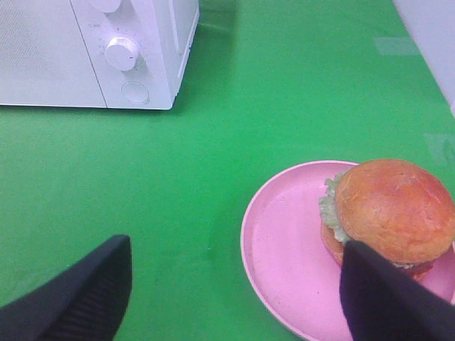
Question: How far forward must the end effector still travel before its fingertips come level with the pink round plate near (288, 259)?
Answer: ~21.2 cm

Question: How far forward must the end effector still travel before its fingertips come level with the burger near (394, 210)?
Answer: ~16.4 cm

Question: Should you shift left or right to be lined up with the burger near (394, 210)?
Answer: Right

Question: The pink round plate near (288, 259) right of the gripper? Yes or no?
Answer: Yes

